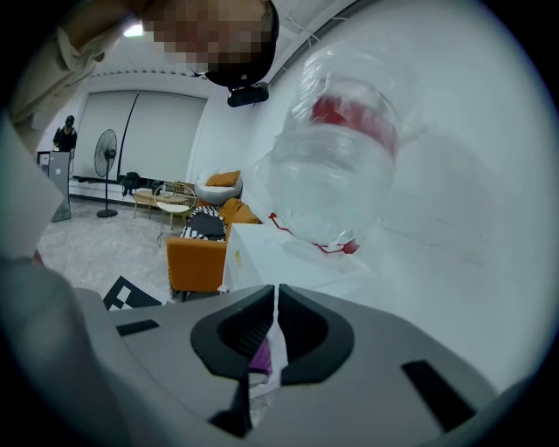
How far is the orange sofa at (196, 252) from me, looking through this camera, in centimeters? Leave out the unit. 70.9
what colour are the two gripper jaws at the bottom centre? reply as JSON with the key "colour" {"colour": "black"}
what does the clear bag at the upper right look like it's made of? It looks like it's made of thin, see-through plastic.
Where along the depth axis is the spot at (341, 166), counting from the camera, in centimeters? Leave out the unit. 17.4
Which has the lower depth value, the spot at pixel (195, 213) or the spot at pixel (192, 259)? spot at pixel (192, 259)
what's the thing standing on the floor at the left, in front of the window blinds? a standing fan
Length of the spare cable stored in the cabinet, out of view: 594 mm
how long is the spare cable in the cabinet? The spare cable is 594 mm long.
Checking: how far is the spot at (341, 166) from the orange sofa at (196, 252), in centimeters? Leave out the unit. 84.0
